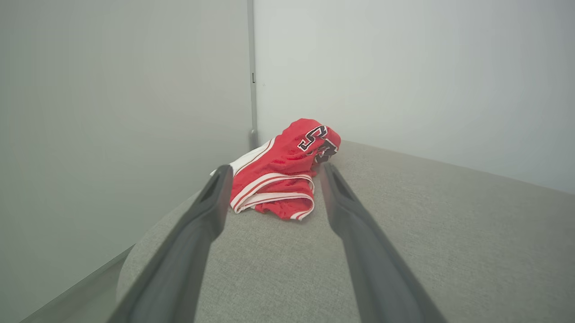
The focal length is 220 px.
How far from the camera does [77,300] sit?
0.503 meters

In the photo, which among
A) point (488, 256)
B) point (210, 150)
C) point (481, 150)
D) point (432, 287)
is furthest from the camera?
point (210, 150)

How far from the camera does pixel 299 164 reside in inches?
14.28

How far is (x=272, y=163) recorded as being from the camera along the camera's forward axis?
1.192 ft

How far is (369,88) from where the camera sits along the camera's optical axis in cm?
68.5

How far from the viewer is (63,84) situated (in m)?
0.395

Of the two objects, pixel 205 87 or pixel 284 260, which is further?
pixel 205 87

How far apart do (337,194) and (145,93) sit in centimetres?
60.2

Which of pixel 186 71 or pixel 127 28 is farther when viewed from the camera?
pixel 186 71

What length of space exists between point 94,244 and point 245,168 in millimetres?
449

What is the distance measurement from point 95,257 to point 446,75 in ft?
3.312

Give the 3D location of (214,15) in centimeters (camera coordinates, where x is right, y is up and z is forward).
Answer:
(-21.1, 41.6, 64.2)

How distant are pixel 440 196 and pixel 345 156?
189 mm

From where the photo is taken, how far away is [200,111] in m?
0.690

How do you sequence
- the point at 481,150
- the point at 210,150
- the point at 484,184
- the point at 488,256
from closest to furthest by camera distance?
the point at 488,256
the point at 484,184
the point at 481,150
the point at 210,150

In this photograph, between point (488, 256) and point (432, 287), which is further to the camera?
point (488, 256)

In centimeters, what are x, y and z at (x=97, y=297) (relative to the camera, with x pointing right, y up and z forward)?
(-48.8, -37.2, 54.3)

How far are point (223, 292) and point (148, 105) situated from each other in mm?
502

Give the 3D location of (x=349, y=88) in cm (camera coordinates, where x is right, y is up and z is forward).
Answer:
(20.8, 21.6, 71.4)

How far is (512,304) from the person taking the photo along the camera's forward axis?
0.658 feet

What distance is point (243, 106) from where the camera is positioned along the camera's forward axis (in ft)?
2.821

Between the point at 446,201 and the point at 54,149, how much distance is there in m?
0.707

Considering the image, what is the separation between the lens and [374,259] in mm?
60
